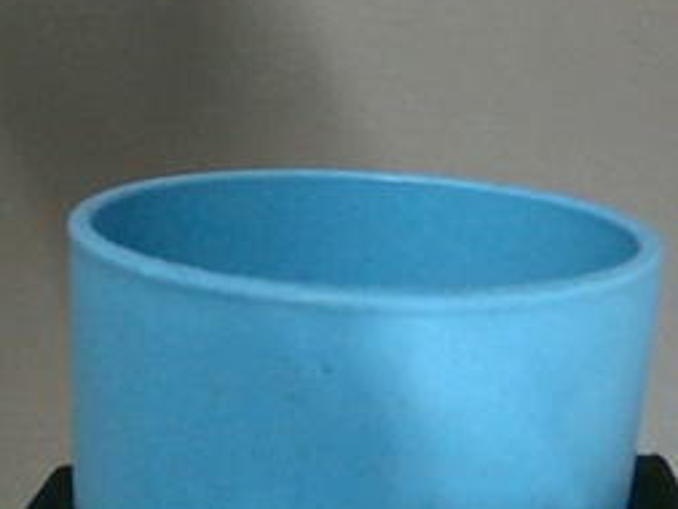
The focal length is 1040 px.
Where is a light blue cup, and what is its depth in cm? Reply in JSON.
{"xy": [360, 387], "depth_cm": 11.8}
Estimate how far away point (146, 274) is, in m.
0.12
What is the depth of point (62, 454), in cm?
32.1
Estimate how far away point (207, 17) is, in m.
0.32
